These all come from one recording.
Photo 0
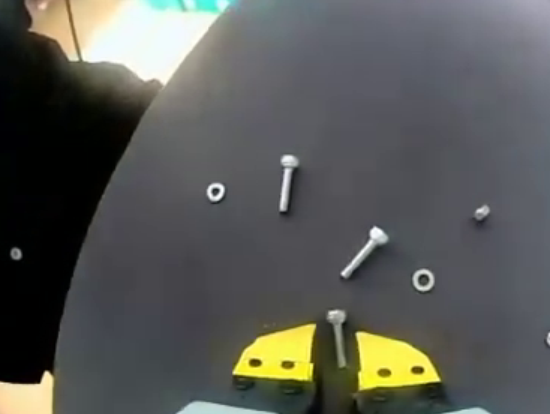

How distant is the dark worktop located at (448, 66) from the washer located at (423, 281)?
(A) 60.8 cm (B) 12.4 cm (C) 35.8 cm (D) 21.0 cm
(B) 12.4 cm
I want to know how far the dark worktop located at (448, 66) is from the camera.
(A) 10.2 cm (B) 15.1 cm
(B) 15.1 cm
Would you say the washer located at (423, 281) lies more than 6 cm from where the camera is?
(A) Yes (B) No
(A) Yes
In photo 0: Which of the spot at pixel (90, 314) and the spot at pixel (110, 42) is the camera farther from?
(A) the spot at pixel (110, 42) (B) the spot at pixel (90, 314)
(A) the spot at pixel (110, 42)
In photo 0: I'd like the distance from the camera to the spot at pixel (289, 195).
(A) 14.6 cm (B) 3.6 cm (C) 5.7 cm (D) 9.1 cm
(A) 14.6 cm
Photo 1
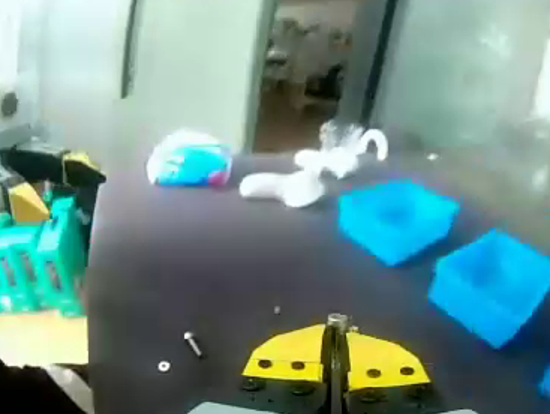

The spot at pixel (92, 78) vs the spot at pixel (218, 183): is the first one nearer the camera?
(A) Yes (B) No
(B) No
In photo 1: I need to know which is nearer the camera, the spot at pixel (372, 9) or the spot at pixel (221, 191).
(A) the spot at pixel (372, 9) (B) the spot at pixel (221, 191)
(B) the spot at pixel (221, 191)
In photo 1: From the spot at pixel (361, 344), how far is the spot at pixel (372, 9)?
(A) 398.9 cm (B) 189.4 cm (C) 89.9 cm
(C) 89.9 cm
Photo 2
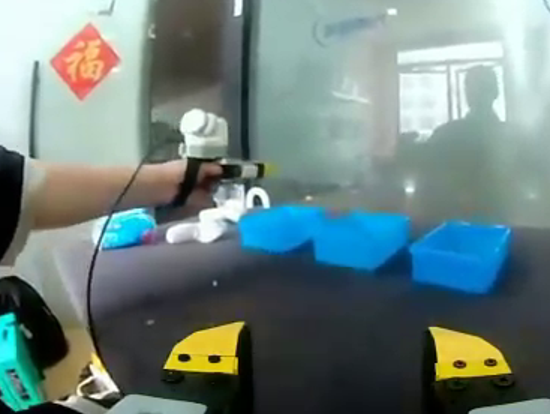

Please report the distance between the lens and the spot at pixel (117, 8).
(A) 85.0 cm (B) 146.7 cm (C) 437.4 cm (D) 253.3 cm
(B) 146.7 cm
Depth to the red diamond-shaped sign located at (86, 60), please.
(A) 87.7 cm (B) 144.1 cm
(B) 144.1 cm
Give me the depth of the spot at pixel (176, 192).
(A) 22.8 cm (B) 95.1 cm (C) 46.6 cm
(C) 46.6 cm
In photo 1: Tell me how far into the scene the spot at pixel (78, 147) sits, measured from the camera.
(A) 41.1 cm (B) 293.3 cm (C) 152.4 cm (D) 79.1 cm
(C) 152.4 cm
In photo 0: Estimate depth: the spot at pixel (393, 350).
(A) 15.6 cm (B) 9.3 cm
(B) 9.3 cm
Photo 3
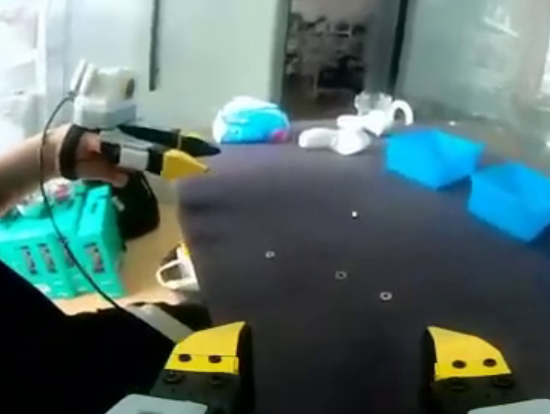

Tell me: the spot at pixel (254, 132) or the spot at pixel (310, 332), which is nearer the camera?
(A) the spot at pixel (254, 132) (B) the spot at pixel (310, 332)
(B) the spot at pixel (310, 332)
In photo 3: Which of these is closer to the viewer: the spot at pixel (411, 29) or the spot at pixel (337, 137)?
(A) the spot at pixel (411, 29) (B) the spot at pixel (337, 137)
(B) the spot at pixel (337, 137)
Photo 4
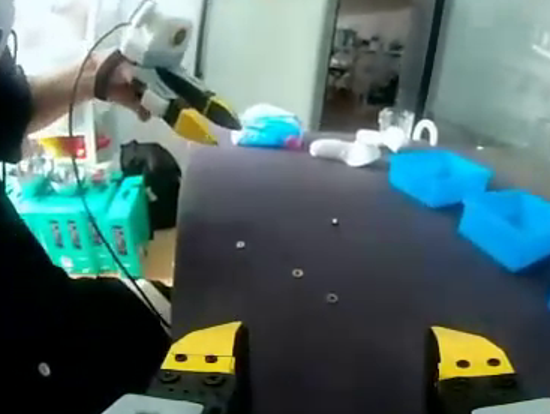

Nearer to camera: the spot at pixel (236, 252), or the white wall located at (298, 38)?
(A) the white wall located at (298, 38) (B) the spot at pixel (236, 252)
(B) the spot at pixel (236, 252)
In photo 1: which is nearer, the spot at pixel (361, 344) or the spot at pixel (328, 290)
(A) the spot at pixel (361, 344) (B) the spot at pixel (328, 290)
(A) the spot at pixel (361, 344)
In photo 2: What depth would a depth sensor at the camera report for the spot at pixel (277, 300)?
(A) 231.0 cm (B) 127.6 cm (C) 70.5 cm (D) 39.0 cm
(D) 39.0 cm
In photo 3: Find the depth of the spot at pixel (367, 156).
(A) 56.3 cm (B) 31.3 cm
(A) 56.3 cm
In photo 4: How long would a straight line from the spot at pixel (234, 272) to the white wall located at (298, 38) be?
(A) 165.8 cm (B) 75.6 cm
(A) 165.8 cm
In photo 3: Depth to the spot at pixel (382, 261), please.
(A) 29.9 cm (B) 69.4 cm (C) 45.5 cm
(A) 29.9 cm
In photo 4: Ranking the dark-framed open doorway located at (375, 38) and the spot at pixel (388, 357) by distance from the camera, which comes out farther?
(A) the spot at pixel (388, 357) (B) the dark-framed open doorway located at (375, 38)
(B) the dark-framed open doorway located at (375, 38)
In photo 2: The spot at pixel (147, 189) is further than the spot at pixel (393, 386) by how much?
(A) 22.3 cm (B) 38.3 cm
(A) 22.3 cm
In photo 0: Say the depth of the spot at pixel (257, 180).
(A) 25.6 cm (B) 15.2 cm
(B) 15.2 cm
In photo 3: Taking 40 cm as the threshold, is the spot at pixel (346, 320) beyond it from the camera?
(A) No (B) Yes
(A) No
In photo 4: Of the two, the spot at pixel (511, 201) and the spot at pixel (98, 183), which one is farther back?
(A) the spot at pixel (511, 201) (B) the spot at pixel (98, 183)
(B) the spot at pixel (98, 183)
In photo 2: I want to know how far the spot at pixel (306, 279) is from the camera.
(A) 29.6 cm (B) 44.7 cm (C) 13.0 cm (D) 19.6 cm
(B) 44.7 cm
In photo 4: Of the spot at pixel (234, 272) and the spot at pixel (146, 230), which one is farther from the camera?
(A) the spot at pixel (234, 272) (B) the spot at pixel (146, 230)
(B) the spot at pixel (146, 230)
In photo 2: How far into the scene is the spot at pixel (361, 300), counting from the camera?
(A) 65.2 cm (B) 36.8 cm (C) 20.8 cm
(B) 36.8 cm
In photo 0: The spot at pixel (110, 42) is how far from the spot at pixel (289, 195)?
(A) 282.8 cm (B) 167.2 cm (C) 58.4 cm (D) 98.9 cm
(B) 167.2 cm
